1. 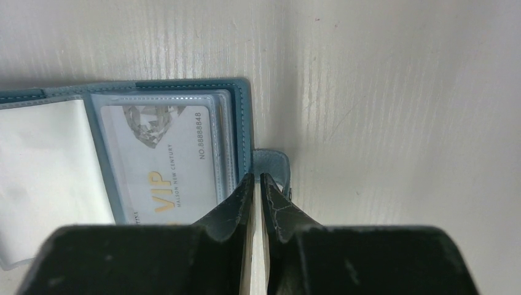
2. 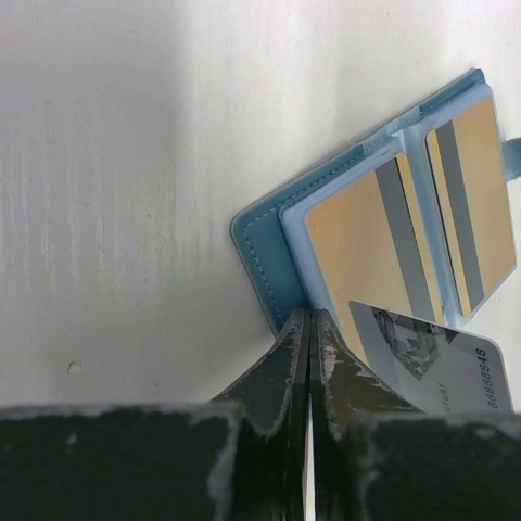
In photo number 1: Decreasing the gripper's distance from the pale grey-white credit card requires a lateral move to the left.
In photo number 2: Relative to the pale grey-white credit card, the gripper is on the left.
